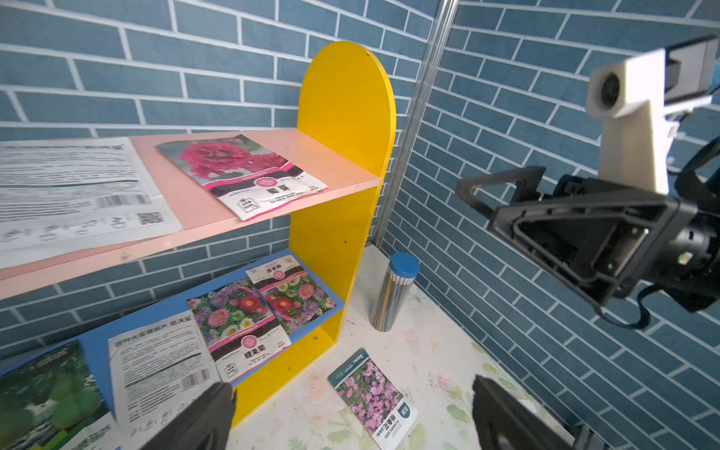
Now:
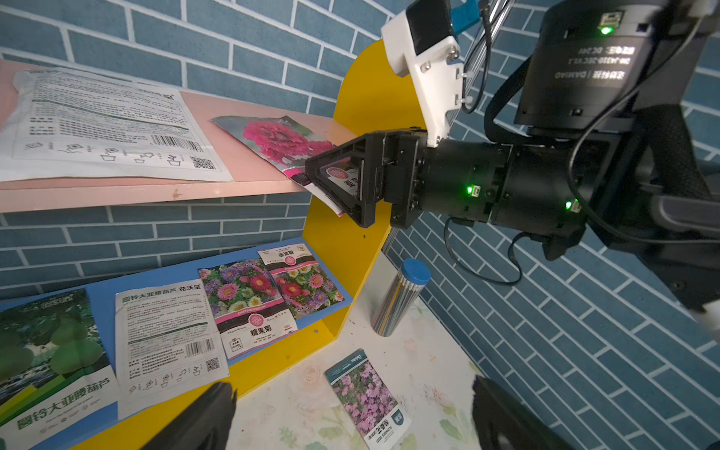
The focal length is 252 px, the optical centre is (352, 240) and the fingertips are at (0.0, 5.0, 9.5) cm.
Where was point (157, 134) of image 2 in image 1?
[102, 195]
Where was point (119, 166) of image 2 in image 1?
[60, 243]
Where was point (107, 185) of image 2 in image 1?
[48, 266]
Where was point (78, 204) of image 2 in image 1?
[20, 290]
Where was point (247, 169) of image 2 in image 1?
[200, 212]
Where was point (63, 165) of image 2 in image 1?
[2, 257]
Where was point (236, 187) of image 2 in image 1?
[188, 235]
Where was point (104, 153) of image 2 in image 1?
[43, 233]
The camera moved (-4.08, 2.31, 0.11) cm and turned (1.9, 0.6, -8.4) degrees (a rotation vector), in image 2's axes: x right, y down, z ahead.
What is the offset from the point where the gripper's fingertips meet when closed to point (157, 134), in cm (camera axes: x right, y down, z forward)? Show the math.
Match in image 1: (102, 195)
Lens distortion: small
Without the rotation = (102, 195) rotated by (-1.9, -0.6, 8.4) degrees = (107, 167)
Parallax in x = 107 − 157 = -50 px
Pixels from centre = 107 − 352 = -245 px
Depth = (focal length × move right − pixels from centre × move ahead) / parallax = (252 × (-4.08) − (-245) × 0.11) / (-50) = (-1028.16 − (-26.95)) / (-50) = -1001.21 / (-50) = 20.0 cm
Right of the camera ≈ -15.4 cm
Down from the camera ≈ -7.9 cm
From the fingertips = (right, down, depth) − fingertips = (-15.4, -7.9, 20.0) − (0.0, 5.0, 9.5) = (-15.4, -12.9, 10.5) cm
Would the fingertips close on that exact spot? no
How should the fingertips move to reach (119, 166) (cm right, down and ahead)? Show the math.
Match in image 1: (60, 243)
Lens distortion: small
Without the rotation = (60, 243) rotated by (-1.9, -0.6, 8.4) degrees = (56, 208)
Parallax in x = 56 − 119 = -63 px
Pixels from centre = 56 − 352 = -296 px
Depth = (focal length × move right − pixels from centre × move ahead) / parallax = (252 × (-4.08) − (-296) × 0.11) / (-63) = (-1028.16 − (-32.56)) / (-63) = -995.6 / (-63) = 15.8 cm
Right of the camera ≈ -14.5 cm
Down from the camera ≈ -4.4 cm
From the fingertips = (right, down, depth) − fingertips = (-14.5, -4.4, 15.8) − (0.0, 5.0, 9.5) = (-14.5, -9.4, 6.3) cm
Would the fingertips close on that exact spot? no
